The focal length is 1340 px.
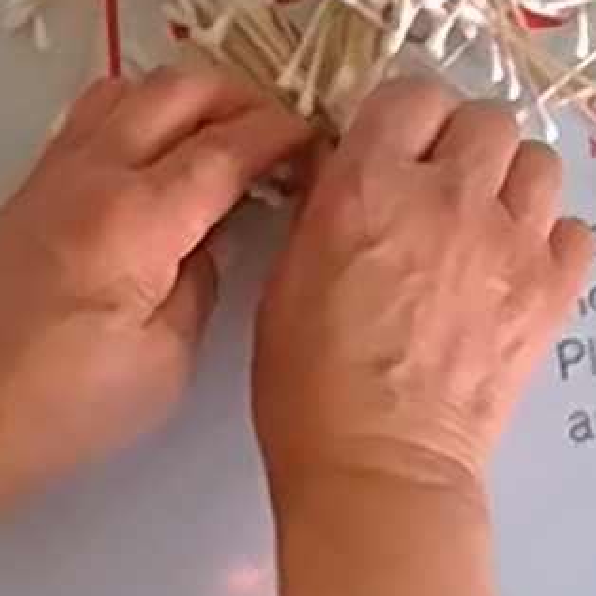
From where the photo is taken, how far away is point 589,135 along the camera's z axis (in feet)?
1.363

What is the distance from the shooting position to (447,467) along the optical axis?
339 mm

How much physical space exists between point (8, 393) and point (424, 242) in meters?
0.111

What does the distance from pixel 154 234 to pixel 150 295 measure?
0.016m

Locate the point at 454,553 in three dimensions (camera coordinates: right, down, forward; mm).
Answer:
(37, 59, 318)

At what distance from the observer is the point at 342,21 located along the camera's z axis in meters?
0.409

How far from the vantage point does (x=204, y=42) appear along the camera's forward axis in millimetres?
419

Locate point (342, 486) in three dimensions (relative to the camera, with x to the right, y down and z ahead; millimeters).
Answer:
(11, 45, 329)

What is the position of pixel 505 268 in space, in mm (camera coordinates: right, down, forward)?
(55, -8, 355)

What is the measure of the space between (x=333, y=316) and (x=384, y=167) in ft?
0.138

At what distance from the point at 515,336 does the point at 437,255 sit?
31 mm

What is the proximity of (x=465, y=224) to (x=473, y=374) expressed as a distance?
39mm

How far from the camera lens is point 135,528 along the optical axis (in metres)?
0.397

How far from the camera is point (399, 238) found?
13.68 inches

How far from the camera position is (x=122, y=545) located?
39.7cm

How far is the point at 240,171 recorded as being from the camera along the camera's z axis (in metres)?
0.373

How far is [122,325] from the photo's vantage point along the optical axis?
0.344 meters

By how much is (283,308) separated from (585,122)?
0.419 ft
